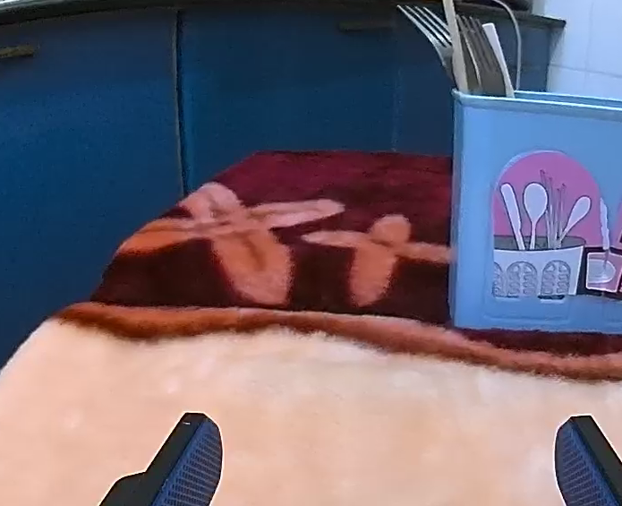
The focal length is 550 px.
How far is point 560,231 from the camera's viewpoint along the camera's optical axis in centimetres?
22.9

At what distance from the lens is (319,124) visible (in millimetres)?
907

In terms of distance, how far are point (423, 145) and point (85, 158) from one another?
72.4 cm

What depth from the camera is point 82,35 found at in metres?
0.59

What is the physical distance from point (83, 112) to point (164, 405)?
52.1cm

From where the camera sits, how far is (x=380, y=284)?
298 mm

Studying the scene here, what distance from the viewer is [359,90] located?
95.2 centimetres

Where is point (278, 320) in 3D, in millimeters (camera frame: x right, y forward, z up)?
(-15, 258, -31)

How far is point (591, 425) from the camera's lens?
3.85 inches

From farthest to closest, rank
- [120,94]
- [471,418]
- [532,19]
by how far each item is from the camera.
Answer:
[532,19], [120,94], [471,418]

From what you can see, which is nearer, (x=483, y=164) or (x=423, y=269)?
(x=483, y=164)

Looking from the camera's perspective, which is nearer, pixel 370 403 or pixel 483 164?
pixel 370 403

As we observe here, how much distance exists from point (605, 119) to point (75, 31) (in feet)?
1.92

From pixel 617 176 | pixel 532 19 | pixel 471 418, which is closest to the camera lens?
pixel 471 418

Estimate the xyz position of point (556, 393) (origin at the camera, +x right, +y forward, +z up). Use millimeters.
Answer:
(95, 197, -55)

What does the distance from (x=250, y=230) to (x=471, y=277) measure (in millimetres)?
166

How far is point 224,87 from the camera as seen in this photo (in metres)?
0.76

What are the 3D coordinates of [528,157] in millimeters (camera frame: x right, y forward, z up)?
(92, 223, 42)

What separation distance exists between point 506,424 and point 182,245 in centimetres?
22.8

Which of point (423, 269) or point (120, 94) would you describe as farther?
point (120, 94)

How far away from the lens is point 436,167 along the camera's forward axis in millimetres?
505

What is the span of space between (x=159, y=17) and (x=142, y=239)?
1.405 feet

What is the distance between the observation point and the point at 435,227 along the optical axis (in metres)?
0.37
